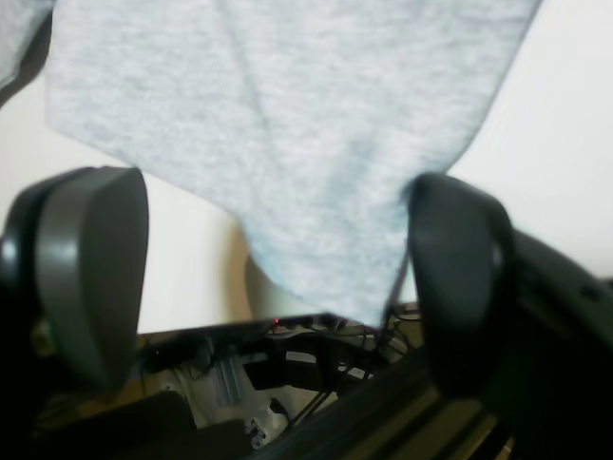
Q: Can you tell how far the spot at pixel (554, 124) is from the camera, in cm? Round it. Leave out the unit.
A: 11
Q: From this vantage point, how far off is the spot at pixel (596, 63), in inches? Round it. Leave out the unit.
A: 4
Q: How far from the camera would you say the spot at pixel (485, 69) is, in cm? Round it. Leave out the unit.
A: 11
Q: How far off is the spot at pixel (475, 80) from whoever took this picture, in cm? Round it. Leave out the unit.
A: 11
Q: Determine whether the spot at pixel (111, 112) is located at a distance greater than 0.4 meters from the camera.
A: no
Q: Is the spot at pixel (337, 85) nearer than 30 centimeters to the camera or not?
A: yes
